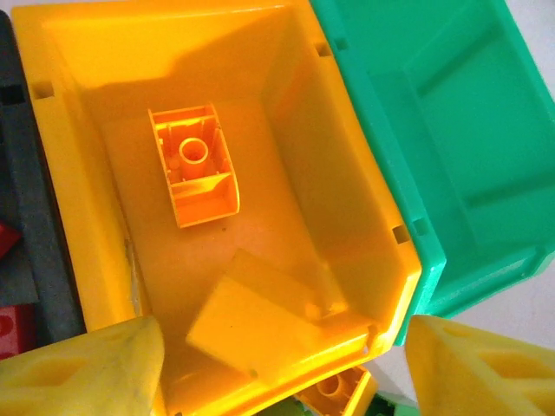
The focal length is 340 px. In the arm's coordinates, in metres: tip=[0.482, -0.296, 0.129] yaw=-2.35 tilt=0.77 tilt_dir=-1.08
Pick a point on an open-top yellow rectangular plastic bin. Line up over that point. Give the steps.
Open-top yellow rectangular plastic bin: at (78, 217)
Going straight down, the gripper lands at: (232, 320)
Offset right in the picture ~ -0.062 m
Offset up in the picture ~ 0.036 m
Picture right, in the arm's axes = (cos(yaw), sin(yaw)) = (cos(-2.35), sin(-2.35)) = (-0.703, -0.711)
Picture up, in the arm's axes = (-sin(yaw), cos(yaw)) = (0.711, -0.703)
Move = offset right * picture right + offset up * picture up = -0.062 * (-0.703, -0.711) + 0.036 * (0.711, -0.703) = (0.069, 0.019) m
New position = tip + move = (0.482, -0.296) + (0.069, 0.019) = (0.551, -0.277) m
Length of the move = sqrt(0.069**2 + 0.019**2) = 0.072 m
Lined up before moving (within 0.02 m)? 0.072 >= 0.02, so no
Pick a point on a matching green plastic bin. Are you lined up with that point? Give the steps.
Matching green plastic bin: at (451, 130)
Going straight down, the gripper lands at: (232, 320)
Offset right in the picture ~ 0.147 m
Offset up in the picture ~ 0.124 m
Picture right, in the arm's axes = (cos(yaw), sin(yaw)) = (cos(-2.35), sin(-2.35)) = (-0.703, -0.711)
Picture up, in the arm's axes = (-sin(yaw), cos(yaw)) = (0.711, -0.703)
Move = offset right * picture right + offset up * picture up = 0.147 * (-0.703, -0.711) + 0.124 * (0.711, -0.703) = (-0.015, -0.192) m
New position = tip + move = (0.482, -0.296) + (-0.015, -0.192) = (0.467, -0.488) m
Length of the move = sqrt((-0.015)**2 + (-0.192)**2) = 0.193 m
Lined up (within 0.02 m)? 0.193 >= 0.02, so no
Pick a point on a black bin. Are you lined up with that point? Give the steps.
Black bin: at (30, 225)
Going straight down, the gripper lands at: (232, 320)
Offset right in the picture ~ -0.075 m
Offset up in the picture ~ 0.032 m
Picture right, in the arm's axes = (cos(yaw), sin(yaw)) = (cos(-2.35), sin(-2.35)) = (-0.703, -0.711)
Picture up, in the arm's axes = (-sin(yaw), cos(yaw)) = (0.711, -0.703)
Move = offset right * picture right + offset up * picture up = -0.075 * (-0.703, -0.711) + 0.032 * (0.711, -0.703) = (0.075, 0.031) m
New position = tip + move = (0.482, -0.296) + (0.075, 0.031) = (0.557, -0.265) m
Length of the move = sqrt(0.075**2 + 0.031**2) = 0.081 m
Lined up (within 0.02 m)? 0.081 >= 0.02, so no
